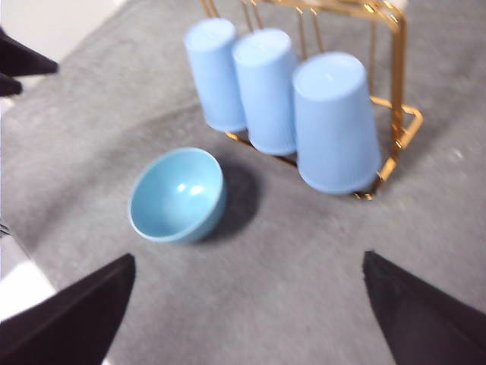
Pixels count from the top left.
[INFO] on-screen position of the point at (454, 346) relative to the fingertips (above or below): below
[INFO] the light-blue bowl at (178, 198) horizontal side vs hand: left
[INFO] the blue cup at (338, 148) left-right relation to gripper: right
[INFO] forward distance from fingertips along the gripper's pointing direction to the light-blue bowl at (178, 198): 29.7cm
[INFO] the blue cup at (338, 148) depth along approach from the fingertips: 17.9cm
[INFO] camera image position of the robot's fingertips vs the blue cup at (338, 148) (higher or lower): lower
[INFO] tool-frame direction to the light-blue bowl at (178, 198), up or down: down
